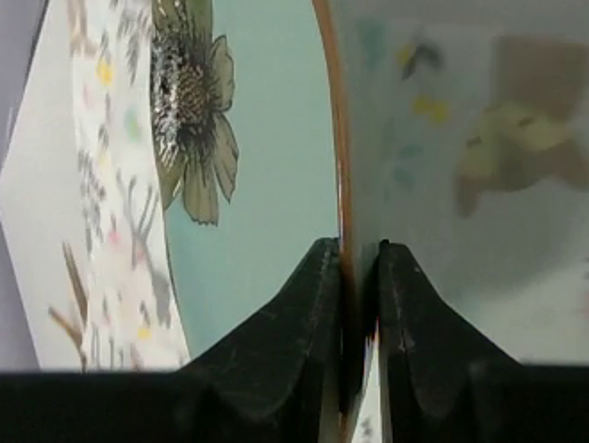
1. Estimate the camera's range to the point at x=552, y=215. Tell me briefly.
200 millimeters or so.
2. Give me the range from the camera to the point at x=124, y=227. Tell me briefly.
That's 536 millimeters.
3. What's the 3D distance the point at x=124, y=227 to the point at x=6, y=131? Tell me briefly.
Straight line: 439 millimeters.
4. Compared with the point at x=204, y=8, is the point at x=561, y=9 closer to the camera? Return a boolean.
true
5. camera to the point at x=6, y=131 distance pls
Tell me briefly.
Looks like 893 millimeters.
